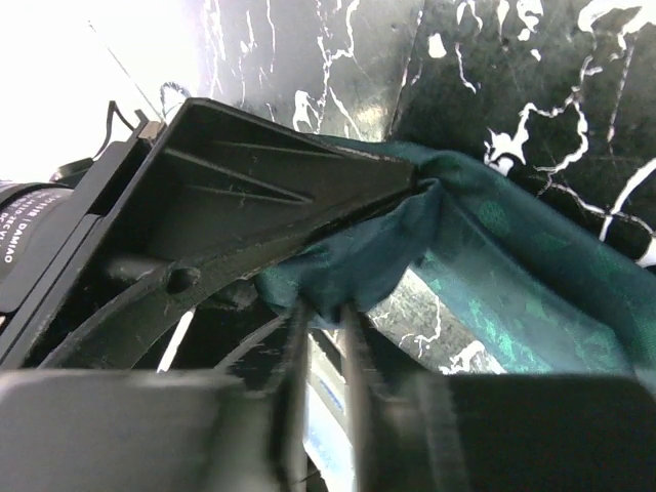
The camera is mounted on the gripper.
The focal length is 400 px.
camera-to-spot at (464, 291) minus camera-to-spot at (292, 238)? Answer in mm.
About 28 millimeters.
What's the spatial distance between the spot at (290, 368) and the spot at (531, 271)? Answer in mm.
About 79 millimeters.
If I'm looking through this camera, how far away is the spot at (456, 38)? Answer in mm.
About 111 millimeters.
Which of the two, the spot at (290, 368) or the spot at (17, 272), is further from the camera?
The spot at (17, 272).
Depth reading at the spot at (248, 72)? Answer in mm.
About 227 millimeters.
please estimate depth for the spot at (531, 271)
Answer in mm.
About 119 millimeters.
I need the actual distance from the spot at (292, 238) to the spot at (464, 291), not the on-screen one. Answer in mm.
About 69 millimeters.
